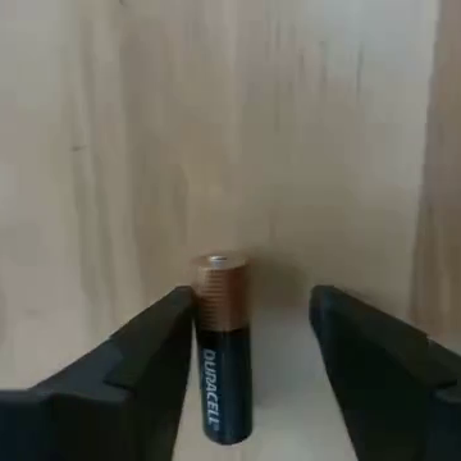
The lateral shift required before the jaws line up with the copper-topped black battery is 0.4 in to the left.
